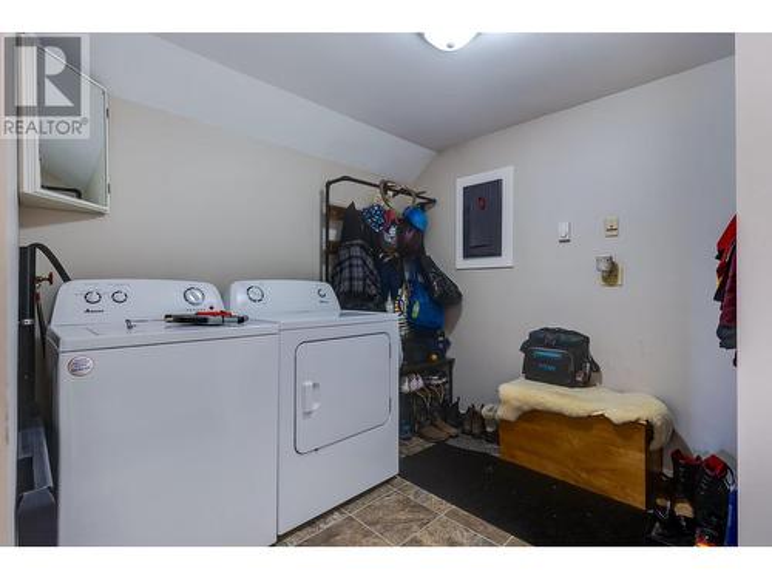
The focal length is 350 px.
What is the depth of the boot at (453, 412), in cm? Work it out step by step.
Edges: (450, 399), (457, 429)
Real size ≈ 24.2 cm
Size in the image = sqrt((457 - 450)^2 + (429 - 399)^2) = 31 px
Distance = focal length * real size / size in the image = 350 * 24.2 / 31 = 273.2 cm
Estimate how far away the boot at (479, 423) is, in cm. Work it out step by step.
Edges: (476, 406), (478, 437)
Real size ≈ 22.6 cm
Size in the image = sqrt((478 - 476)^2 + (437 - 406)^2) = 31 px
Distance = focal length * real size / size in the image = 350 * 22.6 / 31 = 255.2 cm
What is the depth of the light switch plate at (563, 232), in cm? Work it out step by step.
Edges: (564, 221), (564, 243)
Real size ≈ 14.0 cm
Size in the image = 243 - 221 = 22 px
Distance = focal length * real size / size in the image = 350 * 14.0 / 22 = 222.7 cm
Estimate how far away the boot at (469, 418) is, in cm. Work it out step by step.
Edges: (471, 404), (471, 435)
Real size ≈ 23.4 cm
Size in the image = 435 - 404 = 31 px
Distance = focal length * real size / size in the image = 350 * 23.4 / 31 = 264.2 cm
